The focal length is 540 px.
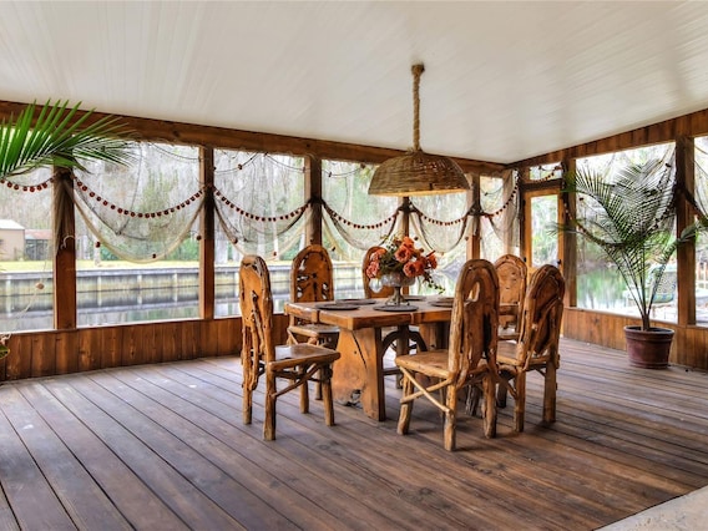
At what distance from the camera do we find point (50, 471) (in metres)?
2.68

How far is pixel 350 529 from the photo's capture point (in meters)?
2.10

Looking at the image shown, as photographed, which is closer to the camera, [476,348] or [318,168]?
[476,348]

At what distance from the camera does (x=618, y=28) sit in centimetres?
357

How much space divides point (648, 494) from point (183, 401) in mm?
2926

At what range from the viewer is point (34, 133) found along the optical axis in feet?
6.77

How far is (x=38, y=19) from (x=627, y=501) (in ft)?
12.8

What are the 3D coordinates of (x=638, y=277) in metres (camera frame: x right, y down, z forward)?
(2.88, 0.12, 5.41)

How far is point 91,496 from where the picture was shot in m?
2.41

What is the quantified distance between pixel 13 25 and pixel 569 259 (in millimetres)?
5883

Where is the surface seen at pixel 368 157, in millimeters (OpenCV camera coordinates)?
(171, -1275, 6396)

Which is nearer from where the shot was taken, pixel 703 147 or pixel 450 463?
pixel 450 463

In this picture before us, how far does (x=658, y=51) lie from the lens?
3.88 metres

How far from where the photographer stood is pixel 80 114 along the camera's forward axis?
15.4 feet

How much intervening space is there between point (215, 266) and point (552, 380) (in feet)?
11.6

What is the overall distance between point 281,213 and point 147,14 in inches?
116

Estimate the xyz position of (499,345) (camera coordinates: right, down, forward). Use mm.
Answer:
(987, 546, 3654)

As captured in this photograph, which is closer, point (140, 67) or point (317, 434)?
point (317, 434)

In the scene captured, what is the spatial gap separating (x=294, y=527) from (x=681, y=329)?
467 centimetres

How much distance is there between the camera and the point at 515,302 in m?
4.35

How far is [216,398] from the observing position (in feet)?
13.1

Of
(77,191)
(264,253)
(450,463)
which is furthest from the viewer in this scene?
(264,253)

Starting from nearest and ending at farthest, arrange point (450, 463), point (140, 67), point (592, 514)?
point (592, 514) → point (450, 463) → point (140, 67)
